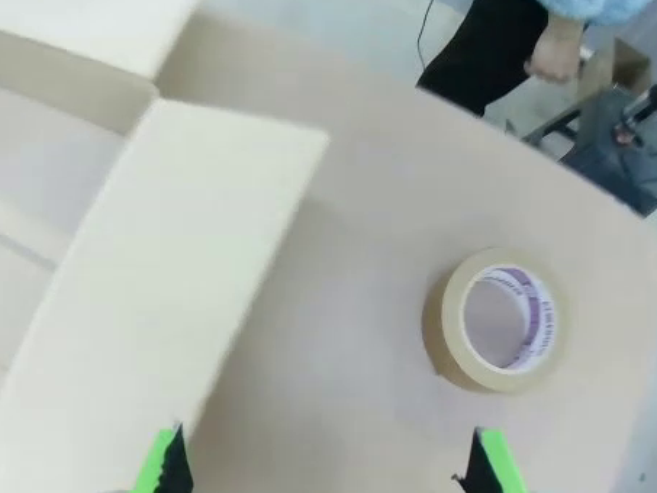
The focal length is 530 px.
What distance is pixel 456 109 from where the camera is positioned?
0.46 metres

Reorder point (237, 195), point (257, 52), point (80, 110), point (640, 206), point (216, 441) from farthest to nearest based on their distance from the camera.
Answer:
point (640, 206)
point (257, 52)
point (80, 110)
point (216, 441)
point (237, 195)

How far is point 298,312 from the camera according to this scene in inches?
15.63

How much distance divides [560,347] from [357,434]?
0.565ft

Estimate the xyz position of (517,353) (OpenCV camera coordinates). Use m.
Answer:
(0.160, 0.087, 0.412)

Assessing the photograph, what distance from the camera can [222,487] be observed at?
0.35 metres

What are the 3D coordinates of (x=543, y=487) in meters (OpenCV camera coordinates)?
(0.189, 0.204, 0.386)

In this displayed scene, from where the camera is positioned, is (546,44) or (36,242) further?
(546,44)

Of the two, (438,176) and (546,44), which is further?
(546,44)

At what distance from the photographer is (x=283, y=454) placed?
0.37m

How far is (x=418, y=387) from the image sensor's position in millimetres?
394

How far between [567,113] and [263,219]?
1296 millimetres

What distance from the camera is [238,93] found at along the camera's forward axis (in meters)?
0.44

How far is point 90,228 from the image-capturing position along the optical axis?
0.29m

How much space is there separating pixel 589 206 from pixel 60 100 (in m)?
0.49

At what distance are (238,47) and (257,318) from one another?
25.0 cm

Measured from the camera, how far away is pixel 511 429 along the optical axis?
395mm

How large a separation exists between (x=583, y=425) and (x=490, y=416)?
9.7 cm

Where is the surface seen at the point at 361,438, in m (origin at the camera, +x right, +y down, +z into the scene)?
(0.027, 0.147, 0.379)

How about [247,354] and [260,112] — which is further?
[260,112]

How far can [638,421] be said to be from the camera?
52.02 inches

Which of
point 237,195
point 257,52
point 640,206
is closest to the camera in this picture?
point 237,195

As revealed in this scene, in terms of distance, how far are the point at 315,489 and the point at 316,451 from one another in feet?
0.10
